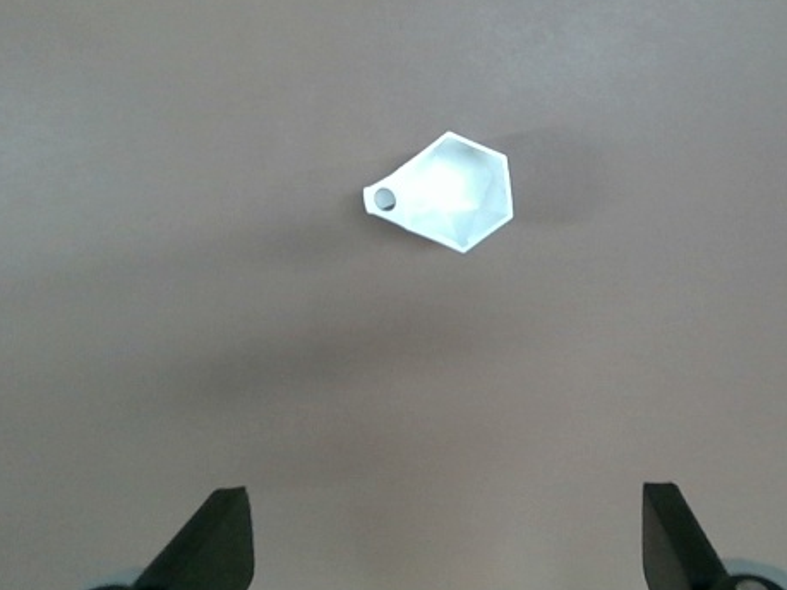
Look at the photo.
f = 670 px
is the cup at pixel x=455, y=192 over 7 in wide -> no
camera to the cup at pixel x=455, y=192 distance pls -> It's 53.7 cm away.
